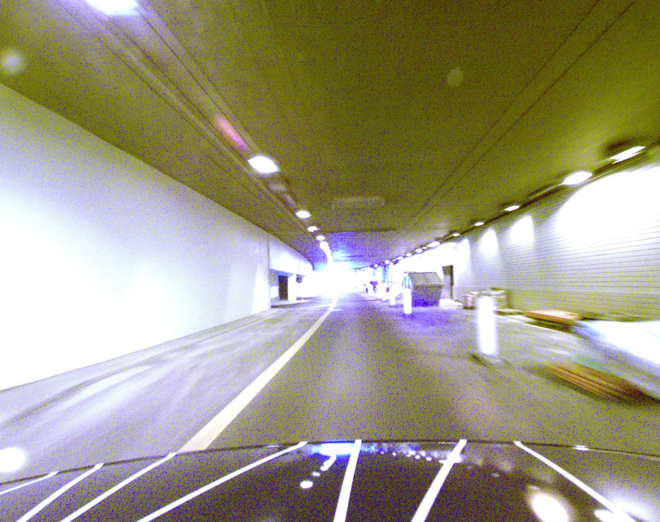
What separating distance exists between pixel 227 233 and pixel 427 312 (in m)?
9.84

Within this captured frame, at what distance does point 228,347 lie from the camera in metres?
8.53

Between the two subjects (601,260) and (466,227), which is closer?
(601,260)

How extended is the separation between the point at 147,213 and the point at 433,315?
37.2 ft

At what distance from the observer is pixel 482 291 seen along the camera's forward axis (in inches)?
620

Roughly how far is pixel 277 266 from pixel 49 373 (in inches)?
582

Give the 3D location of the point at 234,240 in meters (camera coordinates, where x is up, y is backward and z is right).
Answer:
(0.81, -12.96, -3.77)

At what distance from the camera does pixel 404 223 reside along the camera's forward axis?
15113 millimetres

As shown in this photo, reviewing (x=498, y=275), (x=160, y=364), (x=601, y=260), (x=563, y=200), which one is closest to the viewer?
(x=160, y=364)

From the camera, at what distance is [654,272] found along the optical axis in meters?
6.41

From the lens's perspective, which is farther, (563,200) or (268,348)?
(563,200)

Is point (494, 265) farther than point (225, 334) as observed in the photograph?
Yes

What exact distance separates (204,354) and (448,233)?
15.9 meters

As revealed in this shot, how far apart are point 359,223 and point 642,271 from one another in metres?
10.2

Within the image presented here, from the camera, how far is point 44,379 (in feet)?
17.2

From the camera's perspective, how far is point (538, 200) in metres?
10.8

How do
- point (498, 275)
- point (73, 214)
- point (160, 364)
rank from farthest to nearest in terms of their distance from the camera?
1. point (498, 275)
2. point (160, 364)
3. point (73, 214)

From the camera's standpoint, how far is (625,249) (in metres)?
7.21

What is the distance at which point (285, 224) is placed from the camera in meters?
14.7

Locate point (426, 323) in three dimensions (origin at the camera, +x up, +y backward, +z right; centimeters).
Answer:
(-237, -1124, 365)

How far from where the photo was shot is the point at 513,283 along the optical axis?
12775 millimetres

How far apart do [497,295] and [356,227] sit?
7.40 meters

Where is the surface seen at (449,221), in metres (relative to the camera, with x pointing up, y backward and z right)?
(1.88, -14.69, 5.82)
